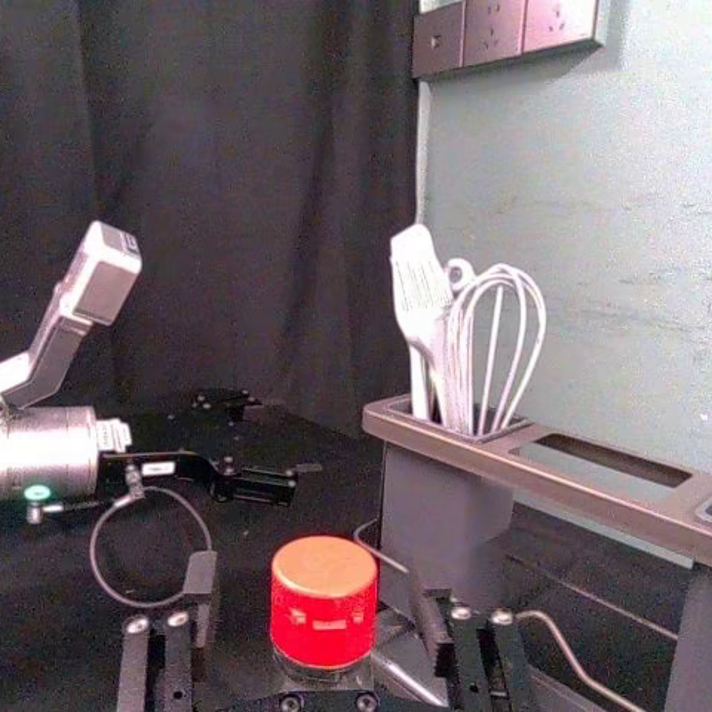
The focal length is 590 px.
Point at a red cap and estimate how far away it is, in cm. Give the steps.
Location: (322, 574)
Edge pixels: (322, 668), (325, 537)
Span in the image = sqrt((325 - 322)^2 + (668 - 537)^2) = 131 px
Actual span ≈ 3.4 cm
Distance = focal length * actual span / span in the image = 590 * 3.4 / 131 = 15.3 cm
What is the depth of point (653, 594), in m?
0.43
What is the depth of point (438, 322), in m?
0.30
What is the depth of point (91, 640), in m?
0.38
